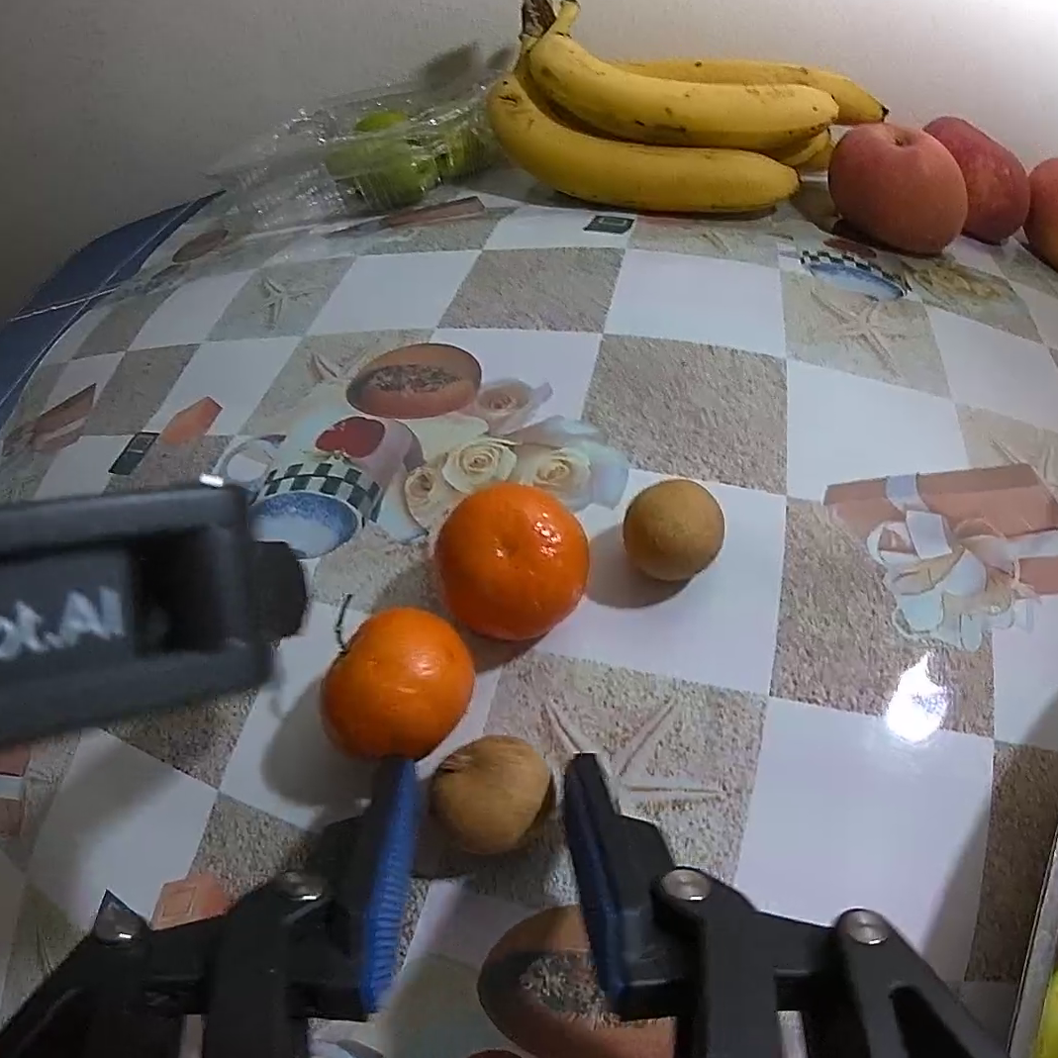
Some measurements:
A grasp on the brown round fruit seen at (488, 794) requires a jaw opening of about 25 mm.
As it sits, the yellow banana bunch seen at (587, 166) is 50 mm tall.
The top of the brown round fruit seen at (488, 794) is 22 mm above the tabletop.
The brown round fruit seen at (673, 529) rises 21 mm from the tabletop.
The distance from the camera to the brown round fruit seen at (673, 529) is 136 mm.
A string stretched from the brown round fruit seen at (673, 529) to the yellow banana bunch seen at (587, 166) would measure 221 mm.
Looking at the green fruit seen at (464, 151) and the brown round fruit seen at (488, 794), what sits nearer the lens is the brown round fruit.
